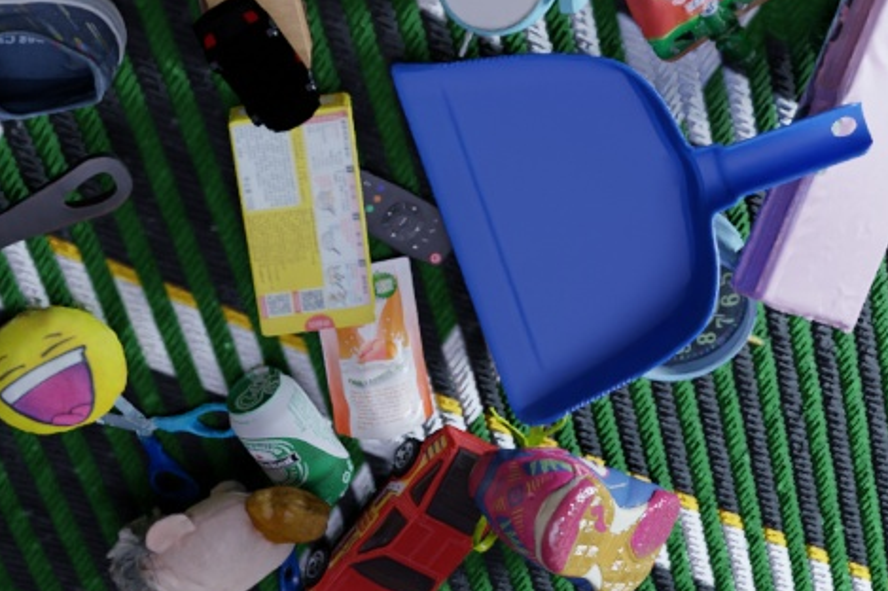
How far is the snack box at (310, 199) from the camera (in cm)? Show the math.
Edges: (320, 98), (354, 327)
Physical span ≈ 14.5 cm
Span in the image = √((354 - 320)² + (327 - 98)²) = 232 px
Focal length ≈ 1740 px
Depth = focal length · physical span / span in the image = 1740 · 14.5 / 232 = 108.8 cm
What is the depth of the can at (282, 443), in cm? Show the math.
Edges: (240, 380), (341, 499)
Physical span ≈ 10.5 cm
Span in the image = √((341 - 240)² + (499 - 380)²) = 156 px
Depth = focal length · physical span / span in the image = 1740 · 10.5 / 156 = 117.1 cm
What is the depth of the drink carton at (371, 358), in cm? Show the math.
Edges: (371, 266), (401, 443)
Physical span ≈ 12.0 cm
Span in the image = √((401 - 371)² + (443 - 266)²) = 180 px
Depth = focal length · physical span / span in the image = 1740 · 12.0 / 180 = 116.0 cm
